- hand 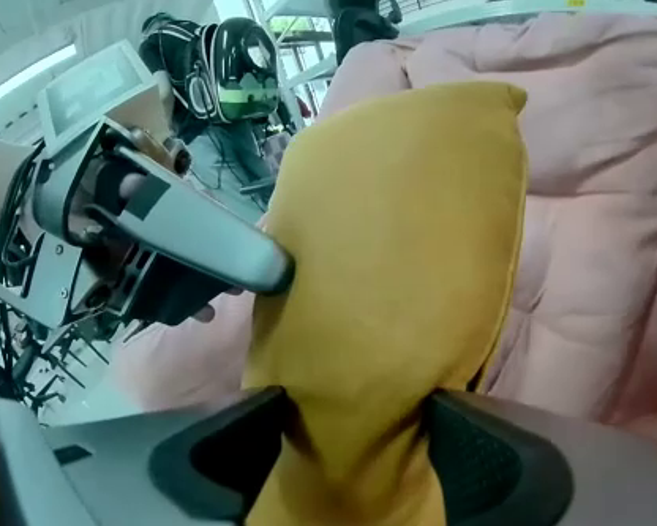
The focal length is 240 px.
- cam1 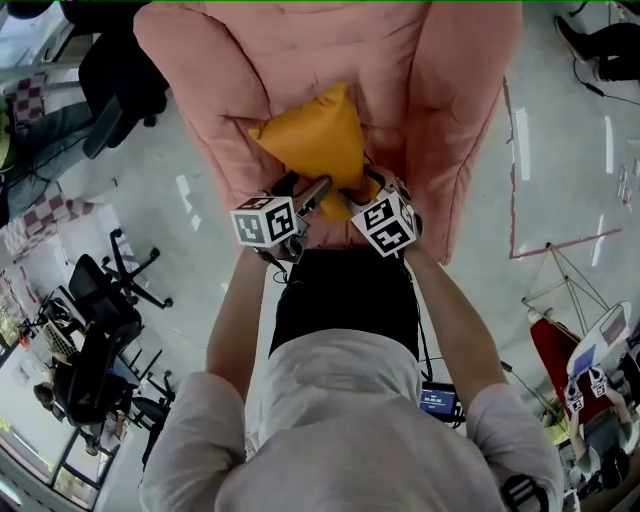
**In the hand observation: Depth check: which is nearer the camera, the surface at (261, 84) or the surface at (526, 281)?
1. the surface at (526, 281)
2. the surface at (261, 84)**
1.

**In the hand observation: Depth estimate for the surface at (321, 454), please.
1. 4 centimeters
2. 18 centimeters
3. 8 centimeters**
3.

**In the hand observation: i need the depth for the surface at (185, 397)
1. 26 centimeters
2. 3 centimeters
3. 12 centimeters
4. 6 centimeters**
1.

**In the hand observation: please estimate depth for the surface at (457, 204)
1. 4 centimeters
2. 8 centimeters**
2.

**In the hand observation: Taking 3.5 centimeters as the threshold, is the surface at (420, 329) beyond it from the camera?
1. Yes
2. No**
1.

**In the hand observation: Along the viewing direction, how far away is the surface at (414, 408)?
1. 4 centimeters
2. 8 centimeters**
2.

